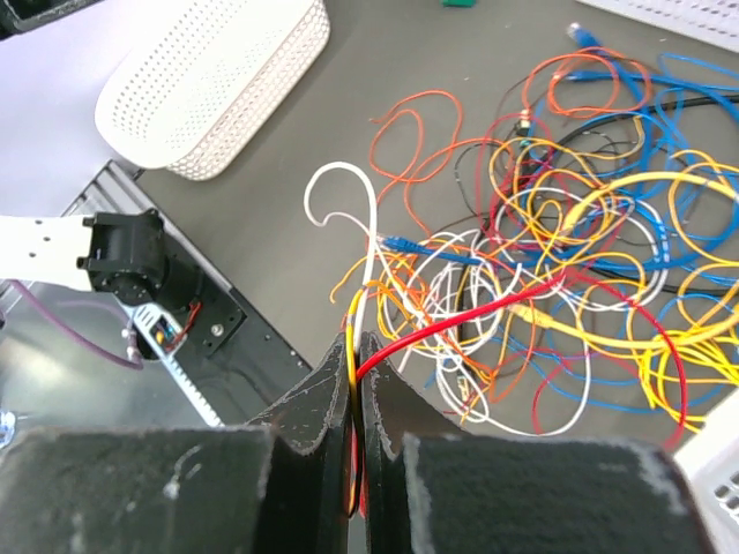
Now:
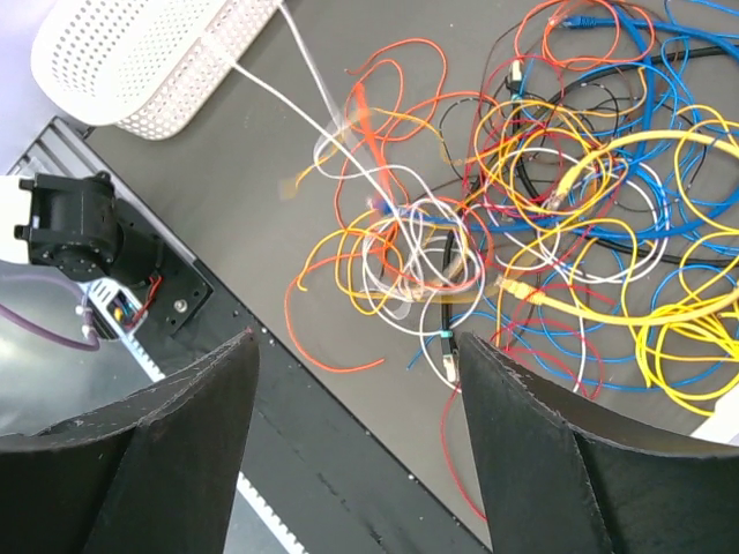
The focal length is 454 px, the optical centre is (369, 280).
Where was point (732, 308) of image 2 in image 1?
[729, 334]
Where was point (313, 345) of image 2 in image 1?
hidden
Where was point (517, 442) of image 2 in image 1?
on the gripper
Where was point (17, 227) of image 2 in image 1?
[79, 259]
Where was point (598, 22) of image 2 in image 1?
[599, 76]
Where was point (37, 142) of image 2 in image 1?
[93, 183]
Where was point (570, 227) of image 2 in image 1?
[580, 260]
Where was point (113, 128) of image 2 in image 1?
[163, 171]
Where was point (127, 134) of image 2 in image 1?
[174, 175]
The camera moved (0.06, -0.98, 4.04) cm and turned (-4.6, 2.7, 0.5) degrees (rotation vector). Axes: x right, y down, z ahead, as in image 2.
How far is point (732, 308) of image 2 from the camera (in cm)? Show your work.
Match in image 1: (729, 334)
Lens distortion: small
Without the rotation = (729, 334) rotated by (4.6, -2.7, -0.5) degrees = (694, 293)
Shift in x = 694 - 732 = -38 px
Pixels from centre = 694 - 369 = 325 px
Depth = (focal length · move right - pixels from centre · move ahead) / shift = (454 · 0.06 - 325 · 4.04) / (-38) = (27.24 - 1313) / (-38) = -1285.76 / (-38) = 33.8 cm
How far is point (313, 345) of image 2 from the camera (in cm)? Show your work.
Match in image 1: hidden, so can't triangulate
Depth ≈ 44.9 cm
